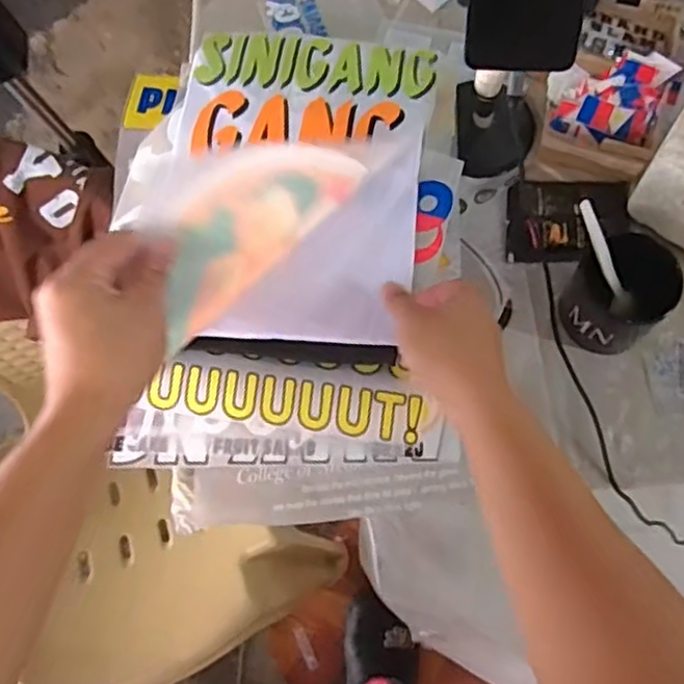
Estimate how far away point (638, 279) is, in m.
0.562
